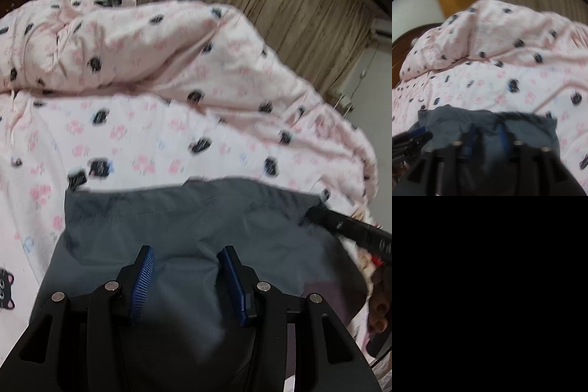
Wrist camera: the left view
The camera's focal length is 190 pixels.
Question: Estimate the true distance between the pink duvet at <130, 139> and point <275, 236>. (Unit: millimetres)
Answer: About 214 millimeters.

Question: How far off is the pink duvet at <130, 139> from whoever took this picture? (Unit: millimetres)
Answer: About 236 millimeters.

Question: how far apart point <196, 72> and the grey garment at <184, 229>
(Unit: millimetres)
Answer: About 307 millimeters.

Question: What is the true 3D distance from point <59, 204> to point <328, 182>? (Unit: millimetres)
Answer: About 454 millimeters.

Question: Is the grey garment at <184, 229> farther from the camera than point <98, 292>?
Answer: Yes.

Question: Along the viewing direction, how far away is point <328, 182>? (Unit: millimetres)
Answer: About 329 millimeters.

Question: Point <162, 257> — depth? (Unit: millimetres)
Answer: About 120 millimeters.

